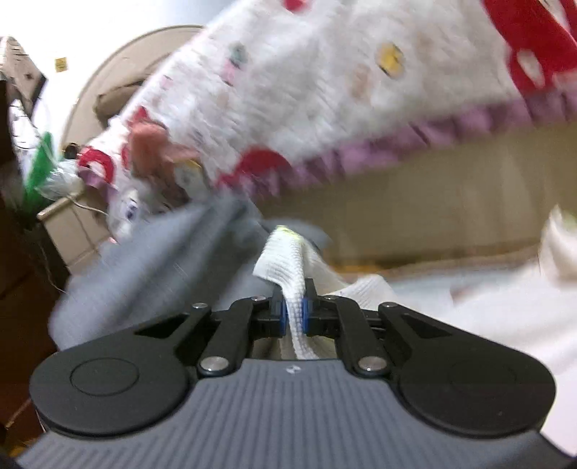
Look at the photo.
depth of the spot at (x=357, y=82)
Report lengths in centimetres. Roughly is fine. Reply in plain English. From where the picture was taken, the spot at (x=357, y=82) is about 32 centimetres away.
how far away is the spot at (x=159, y=140) from the camera in this shot
Report lengths in centimetres. Roughly is fine. Reply in plain English. In camera coordinates, the spot at (x=159, y=140) has a depth of 50 centimetres.
the spot at (x=347, y=68) vs the spot at (x=169, y=83), which is further away
Reply in plain English. Of the spot at (x=347, y=68) and the spot at (x=169, y=83), the one sitting further away is the spot at (x=169, y=83).
Compare the depth of the spot at (x=409, y=74) and the spot at (x=148, y=305). Which is farther? Reply in plain English. Between the spot at (x=148, y=305) and the spot at (x=409, y=74), the one that lies farther from the camera is the spot at (x=409, y=74).
How distant is the spot at (x=347, y=68) from the spot at (x=159, y=140) in centimetres? Roughly is fine. Reply in plain English. Taking depth into account, the spot at (x=159, y=140) and the spot at (x=347, y=68) are 39 centimetres apart.
The spot at (x=148, y=305) is how far from the spot at (x=409, y=74) in centimetres? Roughly is fine. Reply in plain English. The spot at (x=409, y=74) and the spot at (x=148, y=305) are 38 centimetres apart.
Distance from the spot at (x=387, y=114) to the spot at (x=357, y=82) in centimetres? Roughly is fine. Reply in plain English. The actual distance between the spot at (x=357, y=82) and the spot at (x=387, y=114) is close to 6 centimetres.
